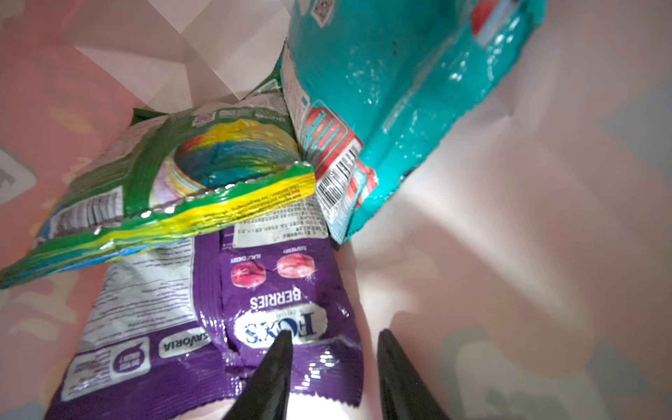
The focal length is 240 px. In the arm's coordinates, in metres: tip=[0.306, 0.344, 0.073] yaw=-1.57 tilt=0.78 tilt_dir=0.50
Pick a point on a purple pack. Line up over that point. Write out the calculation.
Purple pack: pixel (169, 355)
Going straight down, the gripper lands at: (342, 333)
Error right in the picture ≈ -0.087 m
Error up in the picture ≈ -0.014 m
Picture right, in the arm's axes = (cos(yaw), sin(yaw)) = (cos(-1.57), sin(-1.57)) = (0.001, -1.000)
Picture up, in the arm's axes = (-sin(yaw), cos(yaw)) = (1.000, 0.001)
Move = error right * picture right + error up * picture up = -0.087 * (0.001, -1.000) + (-0.014) * (1.000, 0.001) = (-0.014, 0.087) m
New position = tip + move = (0.306, 0.344) + (-0.014, 0.087) = (0.292, 0.431) m
Length of the move = sqrt((-0.014)^2 + 0.087^2) = 0.088 m
Lined up before moving (within 0.02 m)? 0.088 >= 0.02, so no
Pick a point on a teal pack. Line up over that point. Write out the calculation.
Teal pack: pixel (388, 66)
Going straight down, the gripper lands at: (342, 333)
Error right in the picture ≈ 0.034 m
Error up in the picture ≈ 0.082 m
Picture right, in the arm's axes = (cos(yaw), sin(yaw)) = (cos(-1.57), sin(-1.57)) = (0.001, -1.000)
Picture up, in the arm's axes = (-sin(yaw), cos(yaw)) = (1.000, 0.001)
Move = error right * picture right + error up * picture up = 0.034 * (0.001, -1.000) + 0.082 * (1.000, 0.001) = (0.082, -0.034) m
New position = tip + move = (0.306, 0.344) + (0.082, -0.034) = (0.388, 0.310) m
Length of the move = sqrt(0.082^2 + (-0.034)^2) = 0.089 m
Lined up before moving (within 0.02 m)? 0.089 >= 0.02, so no
